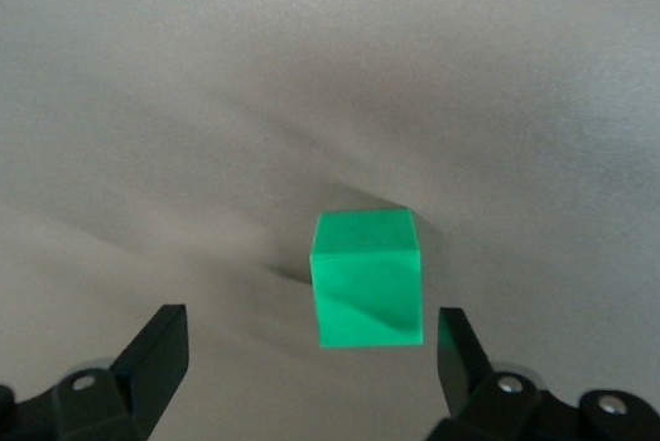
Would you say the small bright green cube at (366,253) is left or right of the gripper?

I'd say right.

